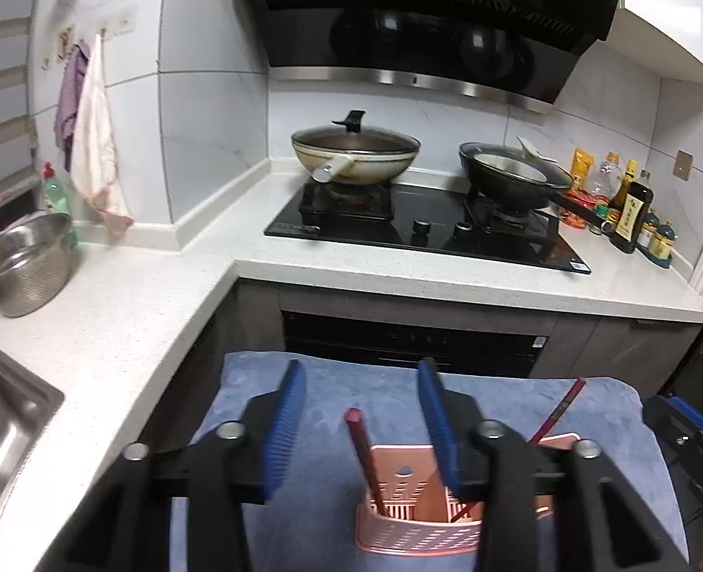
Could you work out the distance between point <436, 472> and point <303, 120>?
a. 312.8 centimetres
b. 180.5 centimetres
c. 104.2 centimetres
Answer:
c.
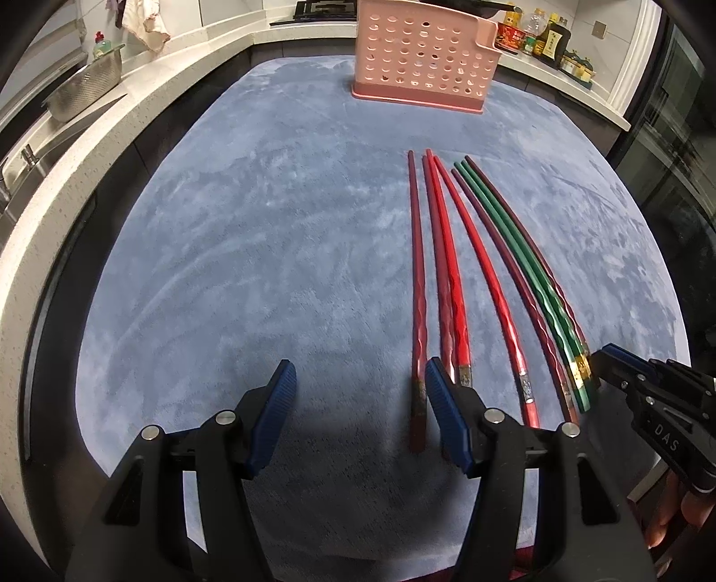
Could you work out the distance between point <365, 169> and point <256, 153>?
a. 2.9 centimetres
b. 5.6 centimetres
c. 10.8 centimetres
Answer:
c.
